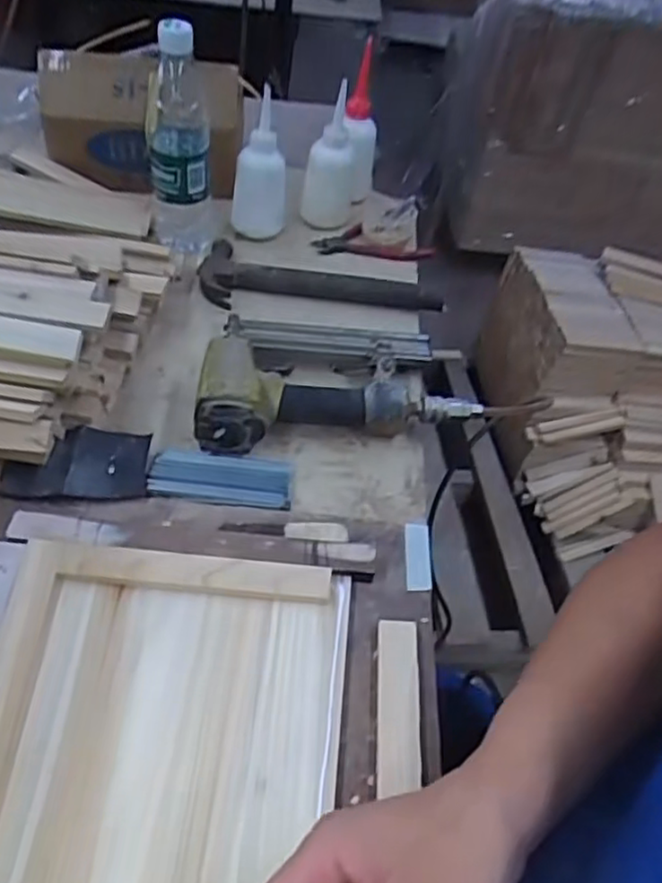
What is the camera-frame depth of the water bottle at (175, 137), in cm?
70.8
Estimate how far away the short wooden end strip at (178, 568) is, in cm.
49.3
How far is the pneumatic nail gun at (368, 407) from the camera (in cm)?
63.1
